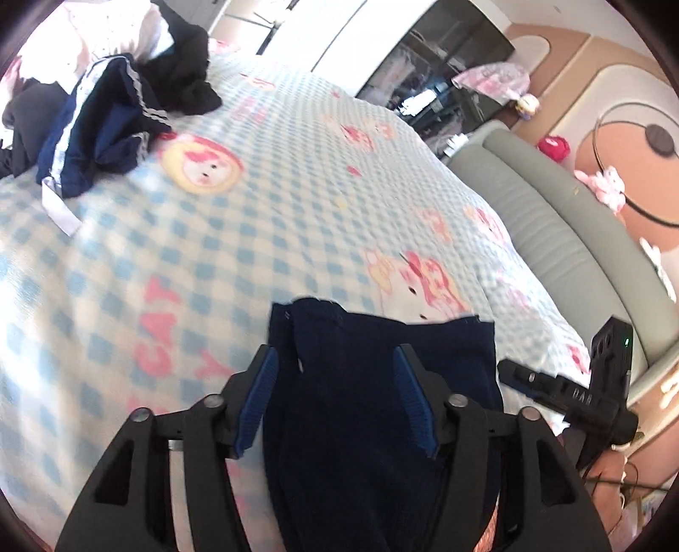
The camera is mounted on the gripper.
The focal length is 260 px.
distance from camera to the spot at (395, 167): 28 inches.
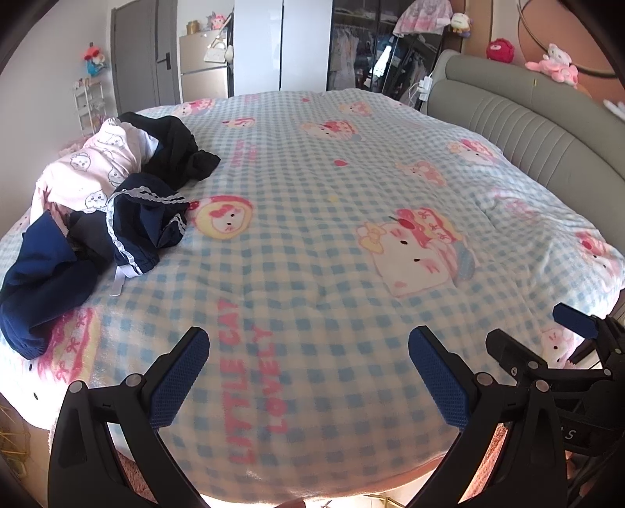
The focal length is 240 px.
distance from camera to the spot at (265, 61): 57 inches.
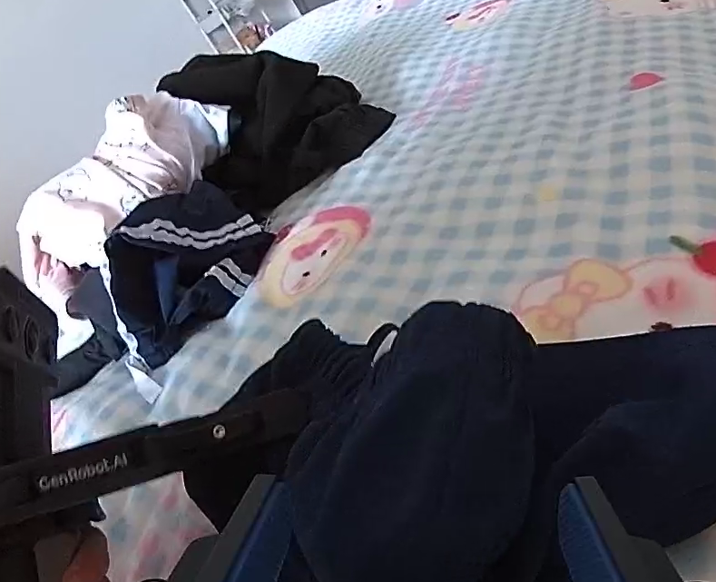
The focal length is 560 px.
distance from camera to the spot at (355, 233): 18 inches.
